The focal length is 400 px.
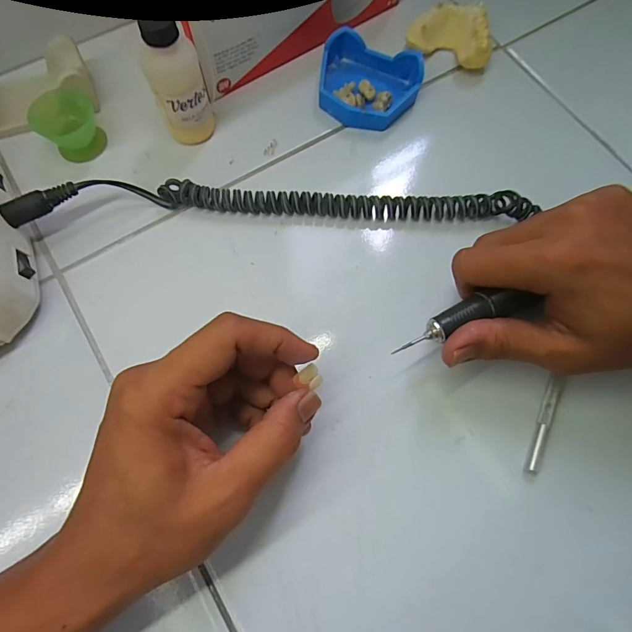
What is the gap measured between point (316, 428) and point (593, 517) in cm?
16.8

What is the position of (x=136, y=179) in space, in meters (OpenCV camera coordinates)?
(-0.133, -0.101, 0.299)

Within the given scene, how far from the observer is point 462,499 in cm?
23.6

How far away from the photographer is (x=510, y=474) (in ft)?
0.790

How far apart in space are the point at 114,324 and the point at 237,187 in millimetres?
126

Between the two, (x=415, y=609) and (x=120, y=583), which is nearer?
(x=120, y=583)

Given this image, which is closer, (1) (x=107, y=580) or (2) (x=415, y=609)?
(1) (x=107, y=580)

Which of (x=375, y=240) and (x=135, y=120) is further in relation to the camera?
(x=135, y=120)

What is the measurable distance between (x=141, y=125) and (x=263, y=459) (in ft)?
0.910

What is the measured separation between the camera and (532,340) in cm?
21.6

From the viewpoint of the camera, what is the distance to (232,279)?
27.9 centimetres

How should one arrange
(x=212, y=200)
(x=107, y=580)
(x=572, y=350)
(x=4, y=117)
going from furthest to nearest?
1. (x=4, y=117)
2. (x=212, y=200)
3. (x=572, y=350)
4. (x=107, y=580)

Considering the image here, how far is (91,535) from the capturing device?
169mm

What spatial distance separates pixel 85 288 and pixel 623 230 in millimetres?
319

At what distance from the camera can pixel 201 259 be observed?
0.283m

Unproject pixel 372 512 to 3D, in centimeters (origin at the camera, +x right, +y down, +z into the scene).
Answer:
(3.2, 11.3, 23.2)

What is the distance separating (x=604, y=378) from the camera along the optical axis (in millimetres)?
258

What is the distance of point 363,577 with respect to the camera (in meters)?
0.222

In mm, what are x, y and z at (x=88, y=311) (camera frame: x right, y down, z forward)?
(-151, -3, 270)

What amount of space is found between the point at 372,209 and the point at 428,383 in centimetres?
12.8

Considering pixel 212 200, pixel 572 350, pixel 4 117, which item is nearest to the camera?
pixel 572 350

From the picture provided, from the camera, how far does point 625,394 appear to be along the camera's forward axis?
0.839 feet

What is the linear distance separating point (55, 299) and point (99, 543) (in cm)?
17.0
